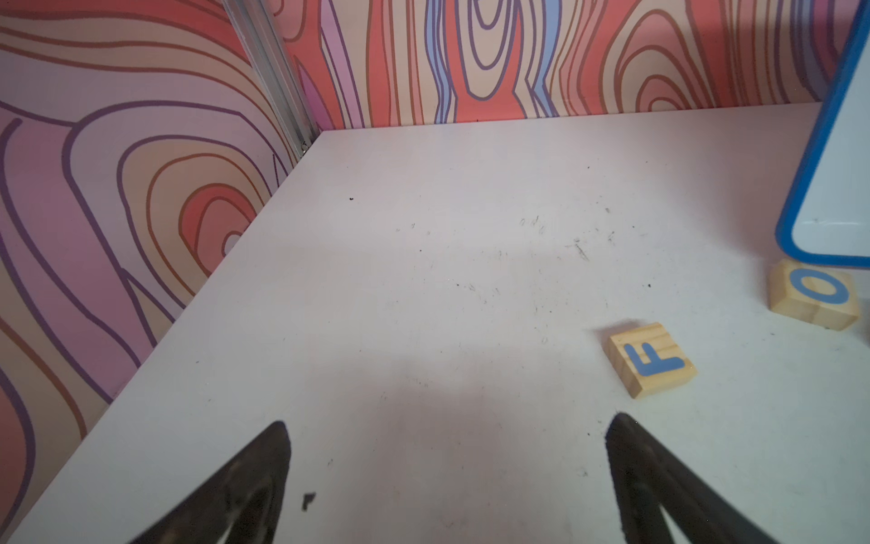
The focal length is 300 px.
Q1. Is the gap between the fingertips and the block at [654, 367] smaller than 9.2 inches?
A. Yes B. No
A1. A. Yes

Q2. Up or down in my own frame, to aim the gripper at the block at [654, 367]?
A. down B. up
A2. A. down

